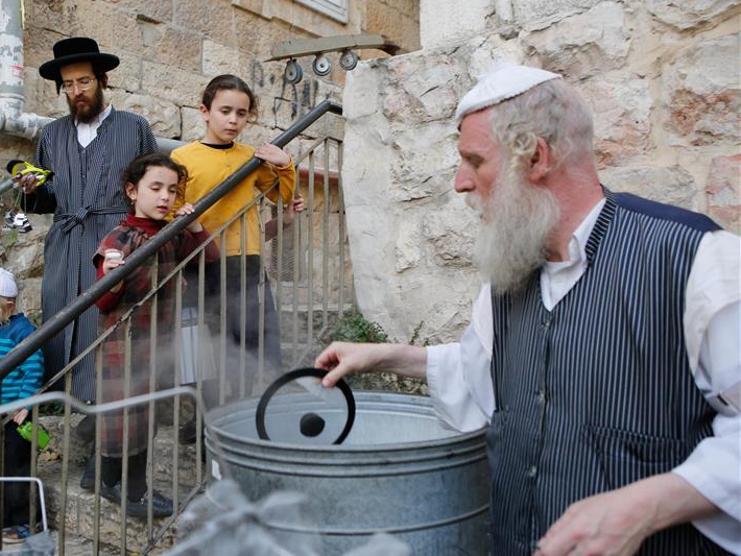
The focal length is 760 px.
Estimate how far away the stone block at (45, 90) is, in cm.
502.0
